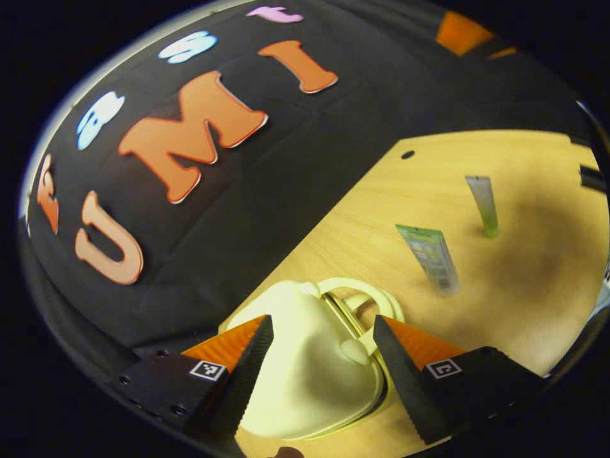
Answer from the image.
> what's the real distance the spot at pixel column 194, row 161 to the wider green-printed plastic tube at column 433, row 257
Answer in centimeters.
Between the spot at pixel column 194, row 161 and the wider green-printed plastic tube at column 433, row 257, the distance is 59.1 cm.
> Which is more close to camera, the wider green-printed plastic tube at column 433, row 257 or the spot at pixel column 222, row 176?
In this photo, of the wider green-printed plastic tube at column 433, row 257 and the spot at pixel column 222, row 176, the one closer to the camera is the wider green-printed plastic tube at column 433, row 257.
> If I'm looking through this camera, how far away is the spot at pixel column 199, row 334 (centimeters)?
From where the picture was taken, the spot at pixel column 199, row 334 is about 66.9 cm away.
> Camera-to-spot at pixel column 315, row 129 range (centimeters)?
From where the picture was taken, the spot at pixel column 315, row 129 is about 54.6 cm away.
